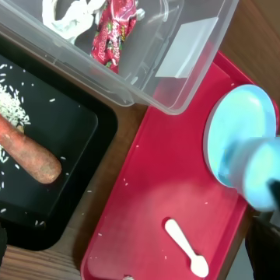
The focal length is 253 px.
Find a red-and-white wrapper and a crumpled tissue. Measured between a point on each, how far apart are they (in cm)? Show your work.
Red-and-white wrapper: pixel (113, 35), depth ≈ 29.1 cm
Crumpled tissue: pixel (71, 14), depth ≈ 26.8 cm
Gap in the image plane ≈ 4.6 cm
Depth gap = 29.1 - 26.8 = 2.3 cm
Distance = √(gap in the image plane² + depth gap²) = √(4.6² + 2.3²) = 5.1 cm
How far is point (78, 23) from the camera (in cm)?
27.2
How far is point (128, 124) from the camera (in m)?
0.36
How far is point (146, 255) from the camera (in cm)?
41.1
